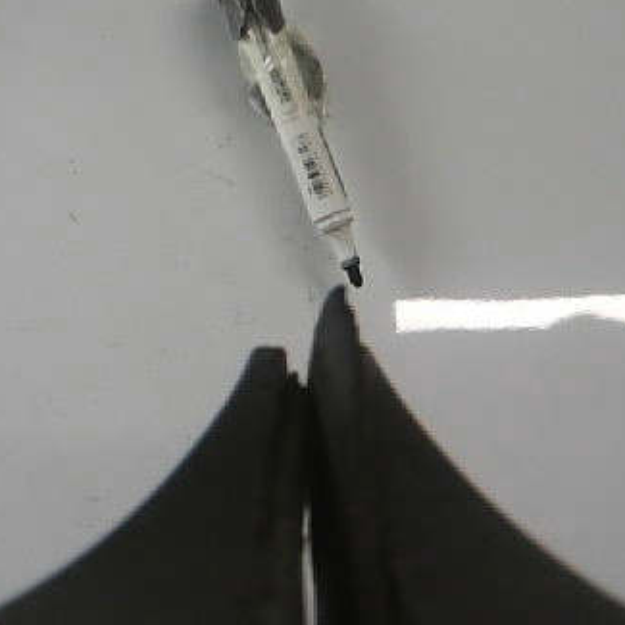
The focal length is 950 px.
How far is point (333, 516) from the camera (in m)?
0.094
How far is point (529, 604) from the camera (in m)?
0.062
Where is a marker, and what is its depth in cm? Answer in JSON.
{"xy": [285, 125], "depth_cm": 33.0}
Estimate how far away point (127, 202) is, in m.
0.350
